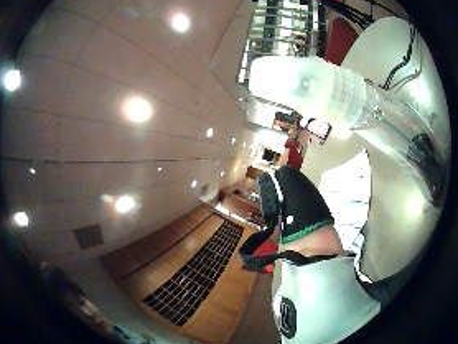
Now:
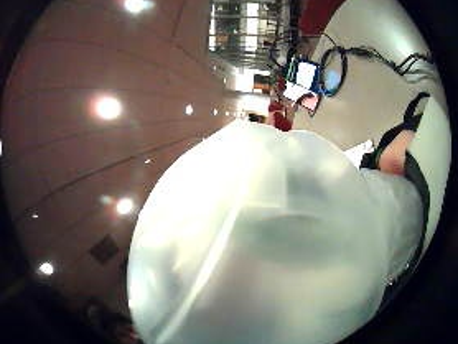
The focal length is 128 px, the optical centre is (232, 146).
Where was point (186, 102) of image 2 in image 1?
[210, 125]
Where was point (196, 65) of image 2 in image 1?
[225, 92]
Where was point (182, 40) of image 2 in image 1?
[216, 67]
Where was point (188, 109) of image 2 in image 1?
[210, 132]
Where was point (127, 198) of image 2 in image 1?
[130, 197]
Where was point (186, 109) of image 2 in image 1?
[208, 131]
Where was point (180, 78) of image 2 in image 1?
[208, 101]
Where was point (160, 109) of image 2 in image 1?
[185, 125]
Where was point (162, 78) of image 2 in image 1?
[193, 97]
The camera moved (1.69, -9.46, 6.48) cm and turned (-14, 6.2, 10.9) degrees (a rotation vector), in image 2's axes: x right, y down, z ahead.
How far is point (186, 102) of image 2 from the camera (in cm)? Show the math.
In image 1: (210, 125)
Lens distortion: small
Corrected for the turn = (210, 125) rotated by (14, -6.2, -10.9) degrees = (186, 96)
Disparity in y = 96 − 102 = -6 px, too small to triangulate
Depth ≈ 294.2 cm
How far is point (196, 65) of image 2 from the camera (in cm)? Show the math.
In image 1: (225, 92)
Lens distortion: too large to triangulate
Depth ≈ 277.6 cm
